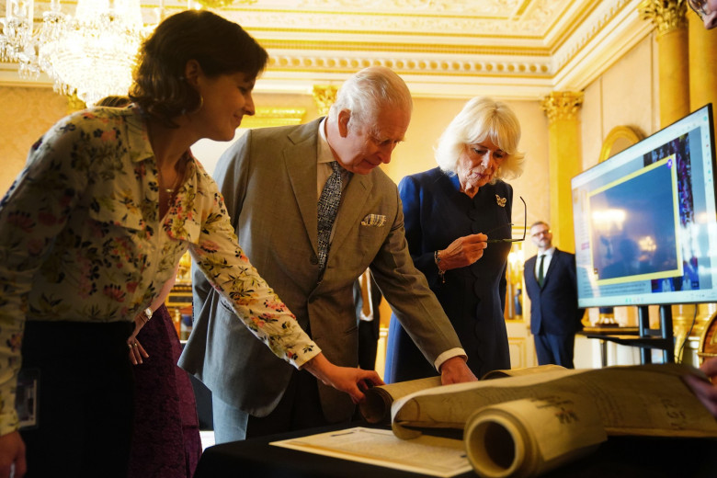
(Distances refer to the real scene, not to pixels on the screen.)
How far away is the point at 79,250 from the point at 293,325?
44 cm

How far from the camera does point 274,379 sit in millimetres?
1513

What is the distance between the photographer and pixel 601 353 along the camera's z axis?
590 cm

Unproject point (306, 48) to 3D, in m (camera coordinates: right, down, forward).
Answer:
(-0.65, -2.37, 8.26)

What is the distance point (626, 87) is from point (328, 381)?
6794mm

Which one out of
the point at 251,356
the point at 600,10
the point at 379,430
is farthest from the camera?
the point at 600,10

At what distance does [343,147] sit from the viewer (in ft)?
5.55

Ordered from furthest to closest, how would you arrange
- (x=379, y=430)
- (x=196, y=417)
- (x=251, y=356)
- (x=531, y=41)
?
(x=531, y=41) → (x=196, y=417) → (x=251, y=356) → (x=379, y=430)

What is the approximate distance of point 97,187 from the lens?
3.13 feet

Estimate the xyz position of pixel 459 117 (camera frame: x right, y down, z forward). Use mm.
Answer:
(328, -397, 2162)

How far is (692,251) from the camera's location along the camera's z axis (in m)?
2.53

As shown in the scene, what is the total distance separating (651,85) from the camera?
21.4 ft

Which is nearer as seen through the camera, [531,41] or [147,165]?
[147,165]

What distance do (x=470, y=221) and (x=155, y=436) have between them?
1.14 meters

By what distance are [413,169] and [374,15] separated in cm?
194

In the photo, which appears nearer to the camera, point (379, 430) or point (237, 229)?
point (379, 430)

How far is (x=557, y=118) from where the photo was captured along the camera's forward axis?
27.4 feet

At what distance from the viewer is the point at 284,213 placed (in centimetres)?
159

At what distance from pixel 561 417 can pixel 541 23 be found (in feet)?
26.5

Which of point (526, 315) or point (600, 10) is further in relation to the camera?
point (526, 315)

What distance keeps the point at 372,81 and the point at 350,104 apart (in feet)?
0.26

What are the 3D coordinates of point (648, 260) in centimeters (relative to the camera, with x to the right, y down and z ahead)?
(123, 9, 282)

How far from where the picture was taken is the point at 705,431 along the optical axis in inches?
32.6
